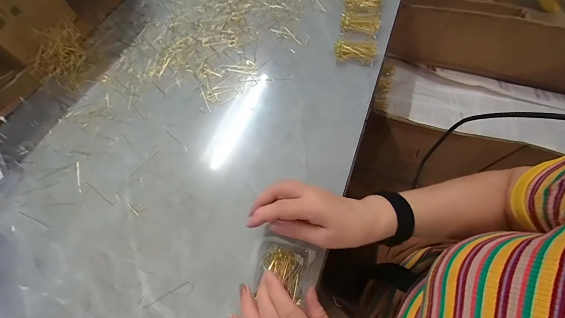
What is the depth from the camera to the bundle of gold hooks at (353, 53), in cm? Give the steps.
Edges: (334, 51), (377, 51)
Physical span across the line of sight ≈ 7.6 cm
Span in pixels = 377 - 334 = 43 px
Focal length ≈ 270 px
Distance = focal length × physical span / span in pixels = 270 × 7.6 / 43 = 47.7 cm
